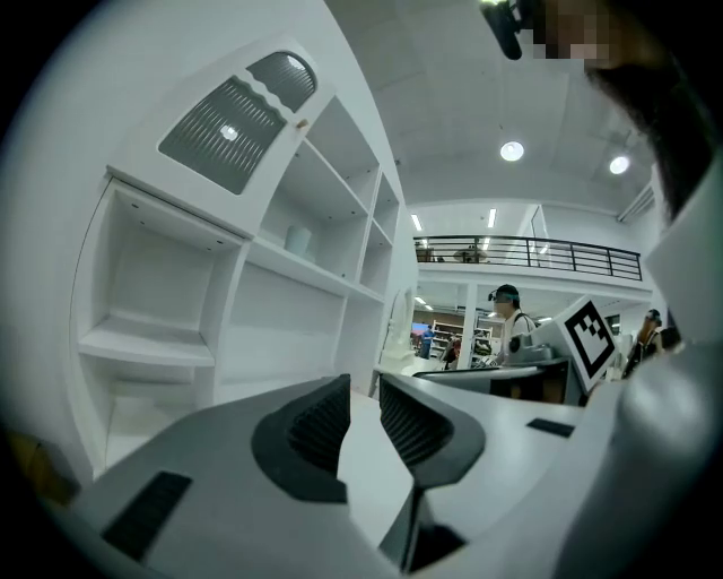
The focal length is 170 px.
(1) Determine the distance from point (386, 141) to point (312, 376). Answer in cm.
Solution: 197.3
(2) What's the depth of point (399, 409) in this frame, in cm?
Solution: 8.1
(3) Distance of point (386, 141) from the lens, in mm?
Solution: 1310
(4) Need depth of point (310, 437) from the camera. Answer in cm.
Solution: 6.3
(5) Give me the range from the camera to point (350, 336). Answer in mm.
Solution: 926
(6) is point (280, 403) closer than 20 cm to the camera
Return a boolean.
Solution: True
